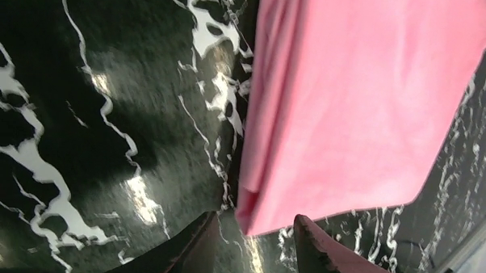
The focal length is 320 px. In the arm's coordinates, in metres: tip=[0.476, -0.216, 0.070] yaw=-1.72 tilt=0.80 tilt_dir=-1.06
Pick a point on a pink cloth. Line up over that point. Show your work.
Pink cloth: at (365, 65)
Spot straight below the gripper: (198, 182)
Gap right in the picture ≈ 0.107 m
Gap up in the picture ≈ 0.065 m
Picture right, in the arm's axes = (cos(yaw), sin(yaw)) = (cos(-1.72), sin(-1.72)) = (-0.149, -0.989)
Picture up, in the arm's axes = (-sin(yaw), cos(yaw)) = (0.989, -0.149)
Move = gap right × picture right + gap up × picture up = 0.107 × (-0.149, -0.989) + 0.065 × (0.989, -0.149) = (0.048, -0.116) m
New position = tip + move = (0.476, -0.216) + (0.048, -0.116) = (0.524, -0.332) m
Length of the move = √(0.048² + (-0.116)²) = 0.126 m
Lined up already (within 0.02 m)? 0.126 ≥ 0.02, so no
